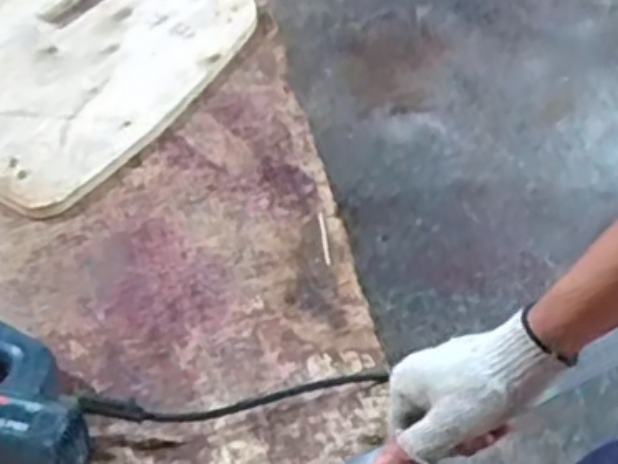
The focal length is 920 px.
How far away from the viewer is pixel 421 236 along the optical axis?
1.802m

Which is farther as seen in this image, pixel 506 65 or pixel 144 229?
pixel 506 65

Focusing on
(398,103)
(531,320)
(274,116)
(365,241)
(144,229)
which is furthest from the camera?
(398,103)

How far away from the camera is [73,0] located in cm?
107.4

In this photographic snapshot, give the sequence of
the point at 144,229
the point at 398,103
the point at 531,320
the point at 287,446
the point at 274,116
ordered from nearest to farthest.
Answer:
the point at 531,320 → the point at 287,446 → the point at 144,229 → the point at 274,116 → the point at 398,103

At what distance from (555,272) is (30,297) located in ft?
3.701

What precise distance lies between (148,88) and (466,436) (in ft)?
1.749

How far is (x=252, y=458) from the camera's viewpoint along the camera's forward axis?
0.666 meters

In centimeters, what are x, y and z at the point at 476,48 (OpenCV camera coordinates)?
(38.0, -41.7, 217.7)

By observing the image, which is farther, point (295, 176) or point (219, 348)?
point (295, 176)

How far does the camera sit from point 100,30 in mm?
1040

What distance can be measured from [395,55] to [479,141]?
323 millimetres

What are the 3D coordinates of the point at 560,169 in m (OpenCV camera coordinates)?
(0.501, -0.122, 1.896)

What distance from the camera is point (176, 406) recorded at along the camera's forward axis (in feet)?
2.285

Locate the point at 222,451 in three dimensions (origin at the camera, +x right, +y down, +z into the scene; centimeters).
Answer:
(-6.3, 16.1, 67.0)

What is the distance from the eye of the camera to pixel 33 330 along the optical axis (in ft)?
2.486

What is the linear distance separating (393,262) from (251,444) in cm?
108.9

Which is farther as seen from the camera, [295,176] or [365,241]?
[365,241]

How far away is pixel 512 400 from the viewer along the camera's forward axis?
1.943 feet

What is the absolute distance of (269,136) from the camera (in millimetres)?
917

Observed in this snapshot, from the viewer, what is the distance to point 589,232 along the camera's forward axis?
1760mm

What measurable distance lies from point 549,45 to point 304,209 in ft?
4.716

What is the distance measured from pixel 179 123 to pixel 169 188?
0.090 m
